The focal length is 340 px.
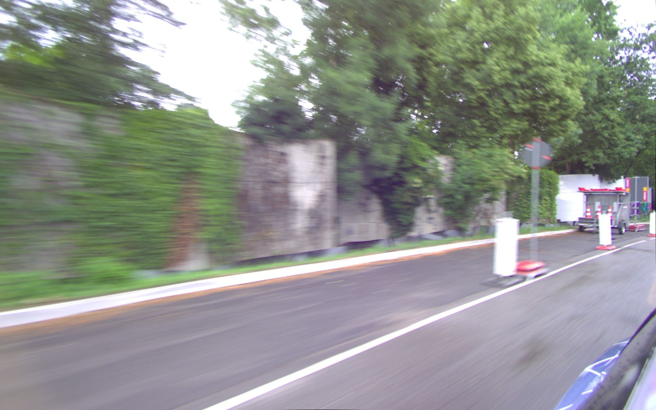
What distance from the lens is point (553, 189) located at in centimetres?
2404

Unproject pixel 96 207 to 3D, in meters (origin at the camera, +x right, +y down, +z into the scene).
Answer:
(-5.35, 0.14, 7.99)

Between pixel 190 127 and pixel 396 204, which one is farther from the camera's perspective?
pixel 396 204

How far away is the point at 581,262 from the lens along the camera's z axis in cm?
905

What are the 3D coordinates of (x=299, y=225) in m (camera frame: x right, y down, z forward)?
(-0.85, 0.82, 11.99)

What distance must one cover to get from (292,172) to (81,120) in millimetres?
6126

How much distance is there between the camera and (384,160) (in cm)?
1265

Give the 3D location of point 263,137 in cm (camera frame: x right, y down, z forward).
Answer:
(-197, -201, 1120)

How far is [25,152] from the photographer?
6985 millimetres

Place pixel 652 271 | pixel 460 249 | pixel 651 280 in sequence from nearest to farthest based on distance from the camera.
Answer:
pixel 651 280
pixel 652 271
pixel 460 249

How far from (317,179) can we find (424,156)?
5.38 m

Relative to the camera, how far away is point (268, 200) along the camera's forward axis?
11526mm

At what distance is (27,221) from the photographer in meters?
7.08

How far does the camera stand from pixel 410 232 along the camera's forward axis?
50.5 ft

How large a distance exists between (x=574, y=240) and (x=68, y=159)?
18473mm

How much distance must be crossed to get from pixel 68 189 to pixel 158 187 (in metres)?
1.84

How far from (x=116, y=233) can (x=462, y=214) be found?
13.3m

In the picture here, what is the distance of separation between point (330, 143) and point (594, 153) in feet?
84.9

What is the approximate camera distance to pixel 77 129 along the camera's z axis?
784 cm

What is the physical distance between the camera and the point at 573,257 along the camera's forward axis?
10.0 meters

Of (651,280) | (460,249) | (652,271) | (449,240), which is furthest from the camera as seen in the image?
(449,240)

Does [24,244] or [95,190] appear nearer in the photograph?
[24,244]

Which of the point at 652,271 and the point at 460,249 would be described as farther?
the point at 460,249
